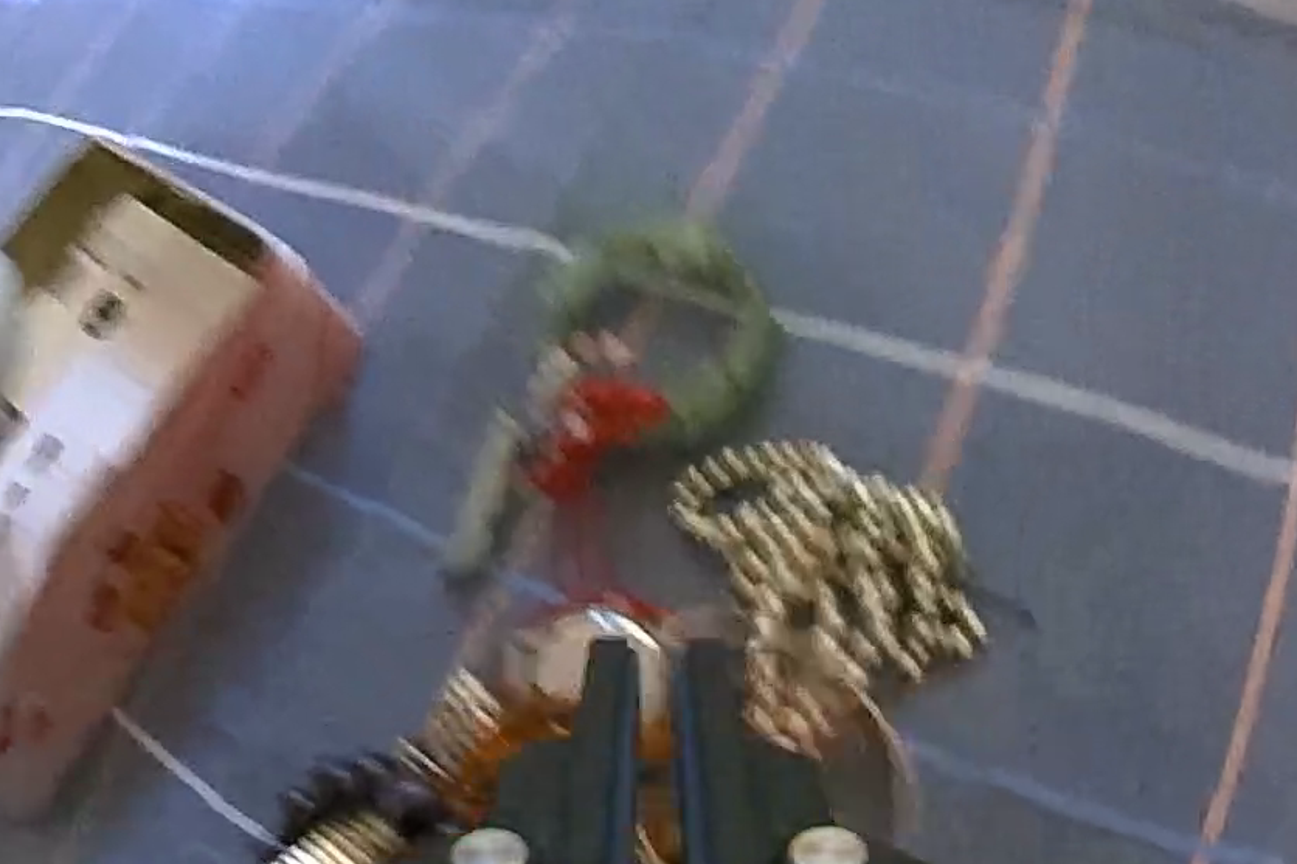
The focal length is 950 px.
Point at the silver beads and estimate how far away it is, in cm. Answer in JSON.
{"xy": [841, 546], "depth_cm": 21.1}
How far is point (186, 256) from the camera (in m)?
0.319
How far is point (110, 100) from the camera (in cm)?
39.3
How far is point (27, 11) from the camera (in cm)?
49.1
